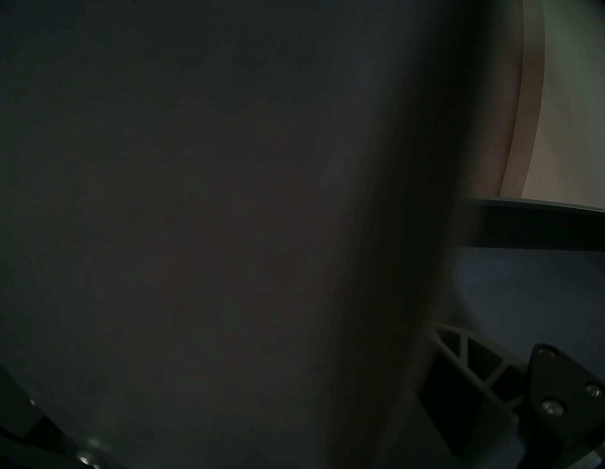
<question>The point at (503, 190) nearer to the lens than the point at (507, 231)?
a: Yes
b: No</question>
<answer>b</answer>
<question>The point at (460, 269) nearer to the lens than the point at (491, 300)?
a: No
b: Yes</question>
<answer>a</answer>
<question>The point at (507, 280) nearer to the lens than the point at (499, 238)?
a: No
b: Yes</question>
<answer>b</answer>
<question>Estimate how far from the lens the point at (547, 226) is.
a: 10 inches
b: 31 inches
c: 18 inches
d: 56 inches</question>
<answer>a</answer>
<question>I'm wondering how far the point at (491, 300) is from the point at (507, 231).
a: 2 inches
b: 1 inch
c: 7 inches
d: 4 inches</question>
<answer>d</answer>
